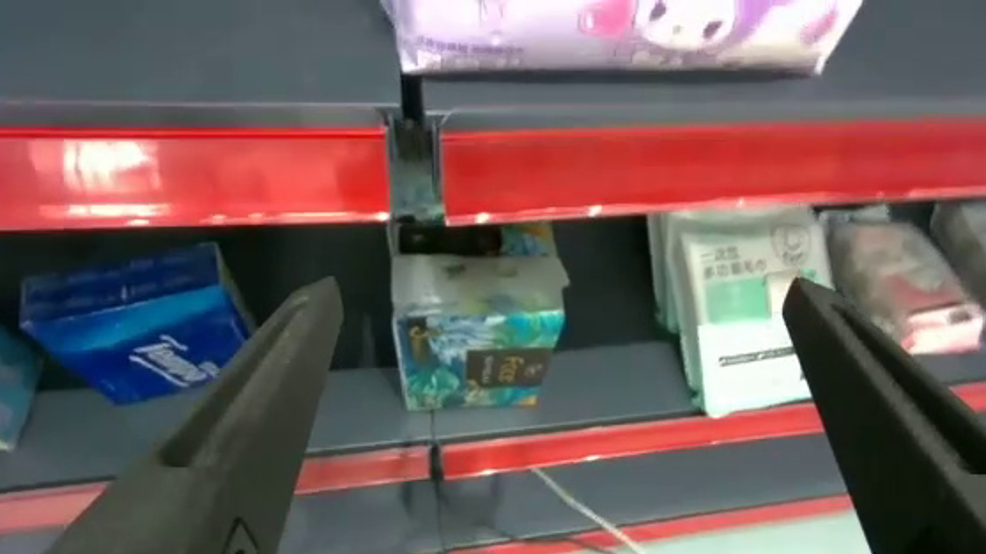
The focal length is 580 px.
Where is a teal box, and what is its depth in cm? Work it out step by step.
Location: (478, 303)
Endpoints: (395, 332), (560, 332)
Apparent size = 560 − 395 = 165 px
Physical size ≈ 13.6 cm
Depth = focal length × physical size / apparent size = 580 × 13.6 / 165 = 47.8 cm
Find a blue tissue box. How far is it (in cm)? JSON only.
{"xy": [140, 321], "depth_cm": 49.4}
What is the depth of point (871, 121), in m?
0.275
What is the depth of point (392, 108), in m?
0.243
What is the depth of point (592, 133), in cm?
25.5
